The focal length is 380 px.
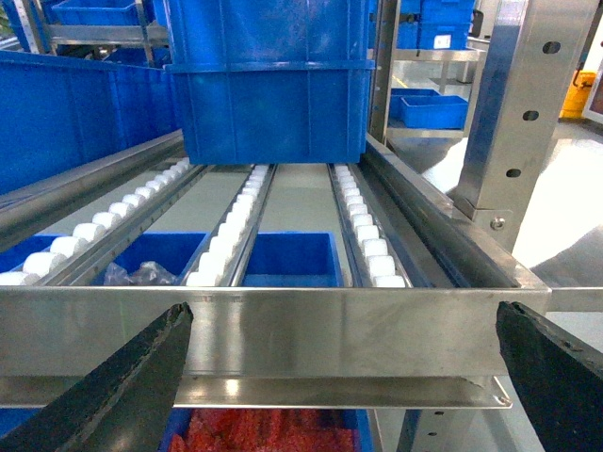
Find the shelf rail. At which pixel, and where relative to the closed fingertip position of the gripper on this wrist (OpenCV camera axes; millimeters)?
(274, 325), offset (-30, 34, 136)

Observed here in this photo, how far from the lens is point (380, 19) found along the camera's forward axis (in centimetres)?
86.6

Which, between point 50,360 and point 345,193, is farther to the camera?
point 345,193

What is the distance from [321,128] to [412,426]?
19.39 inches

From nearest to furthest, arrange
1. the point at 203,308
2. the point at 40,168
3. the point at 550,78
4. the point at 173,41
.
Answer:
the point at 203,308 → the point at 550,78 → the point at 40,168 → the point at 173,41

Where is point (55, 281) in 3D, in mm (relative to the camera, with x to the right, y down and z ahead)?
(-215, 40, 320)

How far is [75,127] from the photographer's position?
566 mm

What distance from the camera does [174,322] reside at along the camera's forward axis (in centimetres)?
8.9

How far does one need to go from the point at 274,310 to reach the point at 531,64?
0.262 metres

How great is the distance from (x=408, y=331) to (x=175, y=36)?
58.7 centimetres

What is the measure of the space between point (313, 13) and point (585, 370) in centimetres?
61.4

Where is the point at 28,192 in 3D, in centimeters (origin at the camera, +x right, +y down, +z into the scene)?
(-32.2, -4.8, 43.3)

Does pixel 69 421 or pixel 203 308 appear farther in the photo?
pixel 203 308

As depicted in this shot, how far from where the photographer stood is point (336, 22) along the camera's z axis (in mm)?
574

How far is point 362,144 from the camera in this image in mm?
677

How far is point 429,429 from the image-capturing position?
53.2 cm

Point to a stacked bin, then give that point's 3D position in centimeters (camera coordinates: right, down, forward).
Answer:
(268, 79), at (-6.4, -25.4, 61.7)

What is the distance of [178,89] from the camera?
0.632 meters

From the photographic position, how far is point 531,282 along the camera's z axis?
0.244 metres
